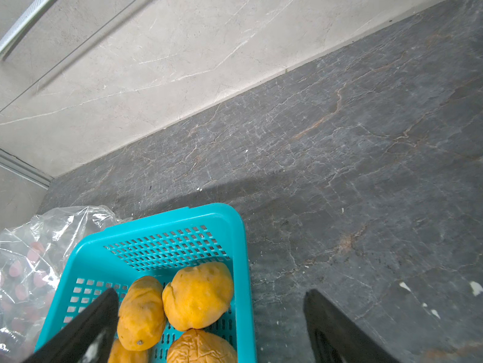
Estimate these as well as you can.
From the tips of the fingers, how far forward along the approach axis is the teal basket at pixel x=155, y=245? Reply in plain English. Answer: In the gripper's forward direction, the gap from the tips to the teal basket at pixel x=155, y=245 measures 0.141m.
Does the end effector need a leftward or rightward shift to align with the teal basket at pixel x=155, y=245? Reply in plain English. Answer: To reach the teal basket at pixel x=155, y=245, the hand has to go left.
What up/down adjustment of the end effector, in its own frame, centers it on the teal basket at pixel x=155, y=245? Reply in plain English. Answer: The gripper's vertical error to the teal basket at pixel x=155, y=245, expressed in its own frame, is 0.101m down.
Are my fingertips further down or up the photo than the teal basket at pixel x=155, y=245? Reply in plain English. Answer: In the photo, the fingertips appear further down.
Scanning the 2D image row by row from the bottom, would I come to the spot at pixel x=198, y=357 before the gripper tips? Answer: Yes.
